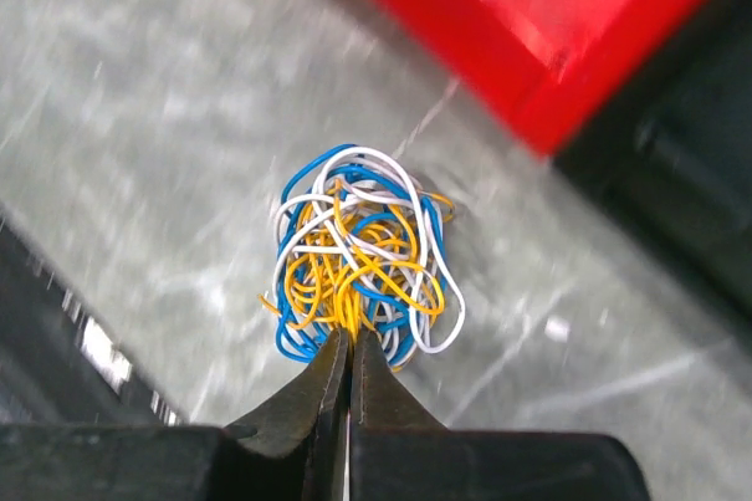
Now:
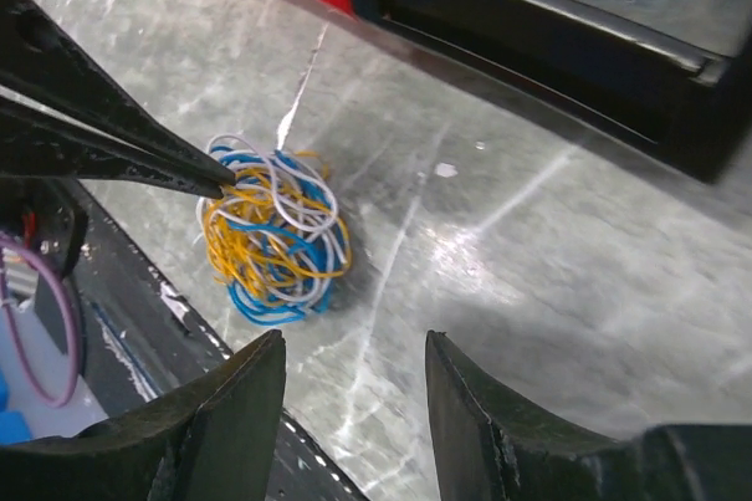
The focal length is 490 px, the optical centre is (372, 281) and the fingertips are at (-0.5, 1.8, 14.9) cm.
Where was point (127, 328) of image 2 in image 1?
[0, 362]
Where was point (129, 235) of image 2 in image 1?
[28, 241]
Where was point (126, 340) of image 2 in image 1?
out of view
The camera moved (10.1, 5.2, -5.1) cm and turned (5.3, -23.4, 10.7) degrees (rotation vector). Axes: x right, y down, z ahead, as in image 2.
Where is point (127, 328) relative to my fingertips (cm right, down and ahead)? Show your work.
Match in image 1: (0, 362)
Lens distortion: small
Without the rotation = (0, 362) rotated by (-5.3, 23.4, -10.7) degrees = (267, 432)
Disparity in x = 267 - 127 = 140 px
Pixels from centre = 267 - 372 = -105 px
Depth = (focal length · move right - pixels from centre · move ahead) / disparity = (490 · 10.1 - (-105) · (-5.1)) / 140 = (4949 - 535.5) / 140 = 4413.5 / 140 = 31.5 cm
Right of the camera ≈ -15.9 cm
Down from the camera ≈ 3.1 cm
From the fingertips = (right, down, depth) - fingertips = (-15.9, 3.1, 31.5) - (-0.5, 1.8, 14.9) = (-15.4, 1.3, 16.6) cm
Would closing now pinch that exact spot? no
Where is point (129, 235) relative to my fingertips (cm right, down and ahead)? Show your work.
Match in image 1: (28, 241)
Lens distortion: small
Without the rotation = (28, 241) rotated by (-5.3, 23.4, -10.7) degrees = (272, 327)
Disparity in x = 272 - 129 = 143 px
Pixels from centre = 272 - 372 = -100 px
Depth = (focal length · move right - pixels from centre · move ahead) / disparity = (490 · 10.1 - (-100) · (-5.1)) / 143 = (4949 - 510) / 143 = 4439 / 143 = 31.0 cm
Right of the camera = (x - centre x) · depth / focal length = (129 - 372) · 31.0 / 490 = -15.4 cm
Down from the camera = (y - centre y) · depth / focal length = (235 - 281) · 31.0 / 490 = -2.9 cm
From the fingertips = (right, down, depth) - fingertips = (-15.4, -2.9, 31.0) - (-0.5, 1.8, 14.9) = (-14.9, -4.7, 16.1) cm
Would closing now pinch that exact spot? no
